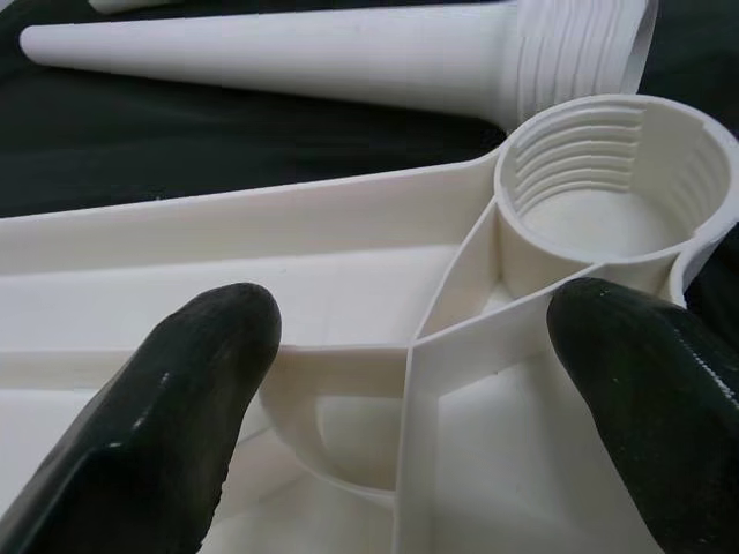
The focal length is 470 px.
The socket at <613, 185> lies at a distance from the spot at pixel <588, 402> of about 2.6 in.
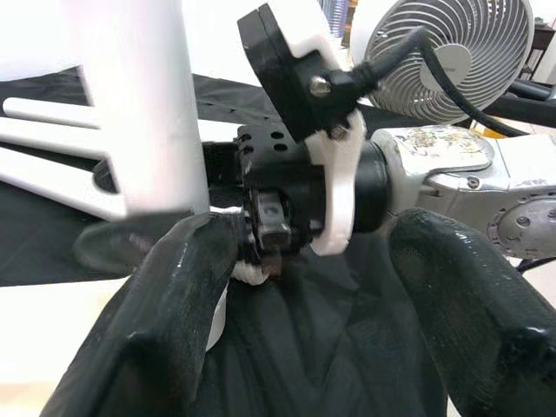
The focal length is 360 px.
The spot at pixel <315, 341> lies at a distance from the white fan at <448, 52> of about 18.4 in.
